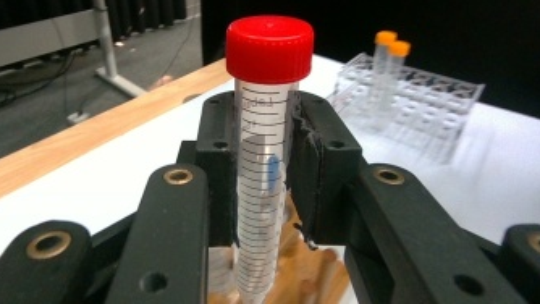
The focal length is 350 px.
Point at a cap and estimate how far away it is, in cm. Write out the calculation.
Position in the image: (269, 50)
Endpoints: (227, 49), (312, 49)
Apparent span = 312 - 227 = 85 px
Actual span ≈ 1.8 cm
Depth = focal length × actual span / apparent span = 350 × 1.8 / 85 = 7.4 cm
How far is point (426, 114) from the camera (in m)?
0.433
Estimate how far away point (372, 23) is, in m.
1.081
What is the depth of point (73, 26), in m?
1.693
